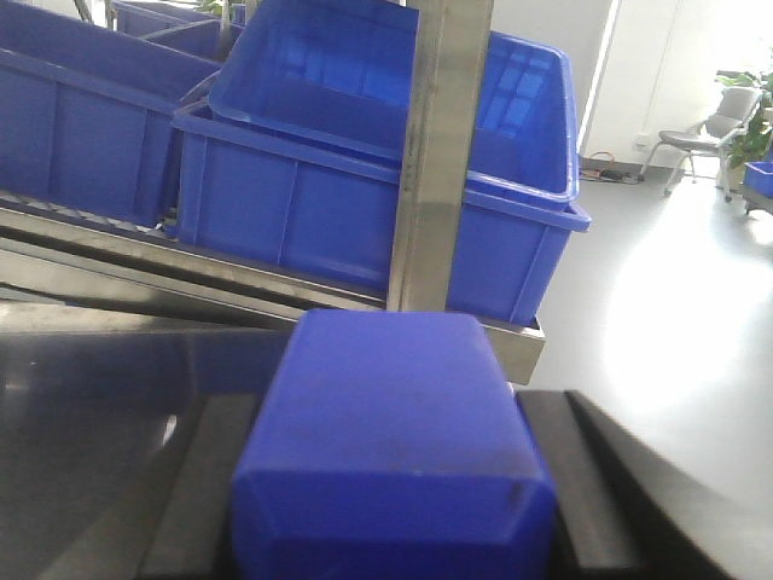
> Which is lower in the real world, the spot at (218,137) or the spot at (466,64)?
the spot at (218,137)
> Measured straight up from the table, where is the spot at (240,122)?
around 20.3cm
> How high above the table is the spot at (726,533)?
around 27.7cm
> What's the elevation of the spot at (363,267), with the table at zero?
around 6.0cm
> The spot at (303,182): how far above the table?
around 15.0cm
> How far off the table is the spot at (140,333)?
around 0.0cm
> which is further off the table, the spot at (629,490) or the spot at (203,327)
the spot at (629,490)
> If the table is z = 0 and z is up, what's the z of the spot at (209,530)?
around 26.4cm
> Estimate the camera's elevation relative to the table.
around 32.6cm
